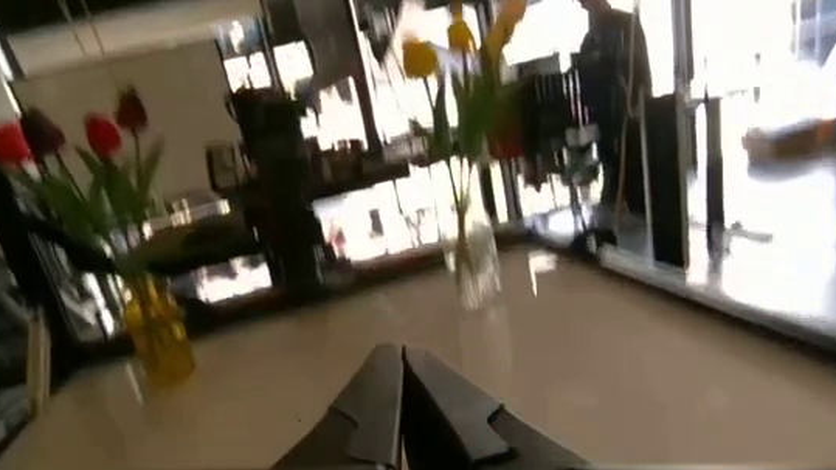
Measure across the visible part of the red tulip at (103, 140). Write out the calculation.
Physical span ≈ 4.2 cm
Opposite edges: (103, 115), (103, 157)
Span in pixels = 157 - 115 = 42 px
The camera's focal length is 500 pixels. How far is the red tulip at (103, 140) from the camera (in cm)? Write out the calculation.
Depth = focal length * physical span / span in pixels = 500 * 4.2 / 42 = 50.0 cm
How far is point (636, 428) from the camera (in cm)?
35.0
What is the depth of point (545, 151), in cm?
235.2
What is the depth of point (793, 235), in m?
2.669
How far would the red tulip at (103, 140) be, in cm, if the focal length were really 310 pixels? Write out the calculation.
Depth = focal length * physical span / span in pixels = 310 * 4.2 / 42 = 31.0 cm
